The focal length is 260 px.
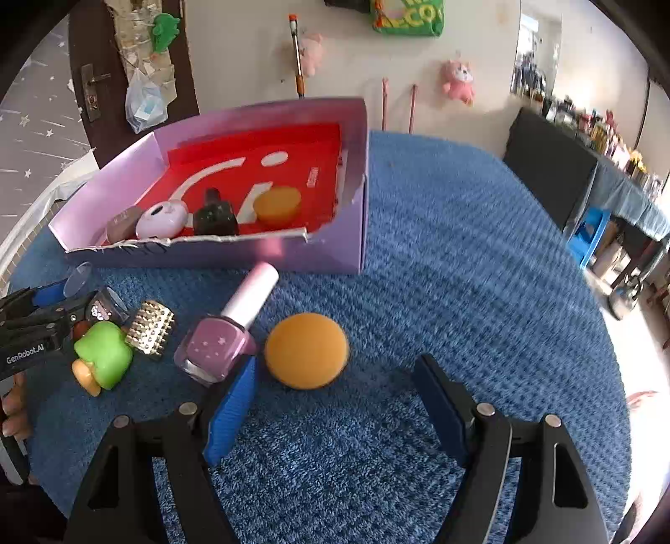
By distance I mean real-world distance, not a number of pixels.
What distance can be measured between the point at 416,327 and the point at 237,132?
0.320 meters

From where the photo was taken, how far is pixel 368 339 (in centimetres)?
13.3

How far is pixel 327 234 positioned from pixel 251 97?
1451mm

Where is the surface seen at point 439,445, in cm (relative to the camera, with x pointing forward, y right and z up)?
(9.7, 4.8, -7.2)

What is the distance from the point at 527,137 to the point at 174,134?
1469 millimetres

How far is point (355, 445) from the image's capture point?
10.0 centimetres

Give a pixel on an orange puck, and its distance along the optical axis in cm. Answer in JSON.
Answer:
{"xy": [307, 350], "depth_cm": 11.3}

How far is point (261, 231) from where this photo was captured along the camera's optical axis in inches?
7.45

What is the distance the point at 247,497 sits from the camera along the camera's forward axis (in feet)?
0.273

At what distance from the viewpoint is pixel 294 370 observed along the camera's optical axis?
0.108 m

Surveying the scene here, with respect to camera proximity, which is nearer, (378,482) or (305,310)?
(378,482)

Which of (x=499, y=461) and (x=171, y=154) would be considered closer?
(x=499, y=461)

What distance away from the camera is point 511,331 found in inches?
5.13

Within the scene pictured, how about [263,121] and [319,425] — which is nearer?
[319,425]

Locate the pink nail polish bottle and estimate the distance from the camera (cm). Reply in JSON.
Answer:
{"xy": [218, 347], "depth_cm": 11.2}

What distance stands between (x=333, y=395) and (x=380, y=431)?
0.028 meters

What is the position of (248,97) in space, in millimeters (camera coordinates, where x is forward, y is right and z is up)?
(1053, -475, 1052)

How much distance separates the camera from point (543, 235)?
190 mm

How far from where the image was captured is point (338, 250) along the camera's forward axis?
0.141 m
